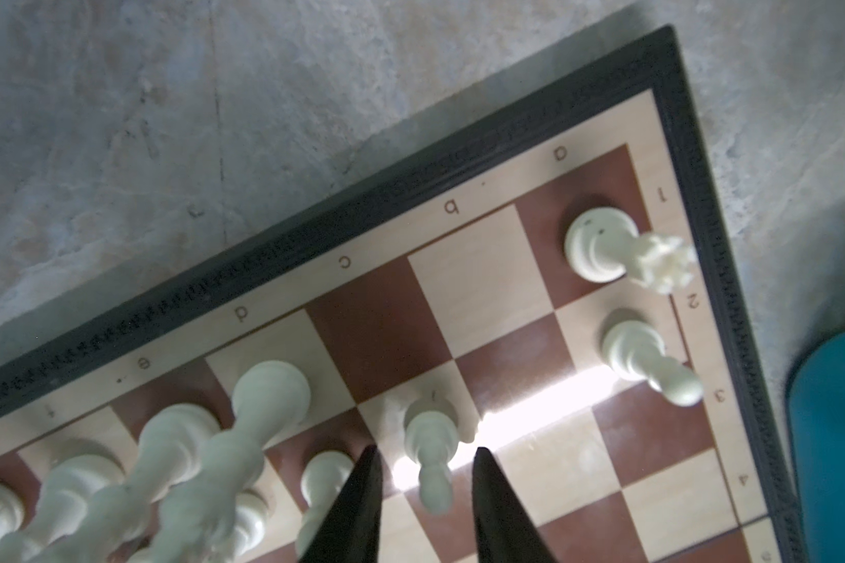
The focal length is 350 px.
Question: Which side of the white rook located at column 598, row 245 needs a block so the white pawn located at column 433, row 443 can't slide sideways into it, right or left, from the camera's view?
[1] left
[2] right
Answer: 1

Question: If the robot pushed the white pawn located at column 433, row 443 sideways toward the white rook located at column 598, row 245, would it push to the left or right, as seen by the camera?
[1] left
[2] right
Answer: 2

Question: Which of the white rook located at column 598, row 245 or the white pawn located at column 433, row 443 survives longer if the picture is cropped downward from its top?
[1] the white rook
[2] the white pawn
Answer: 2

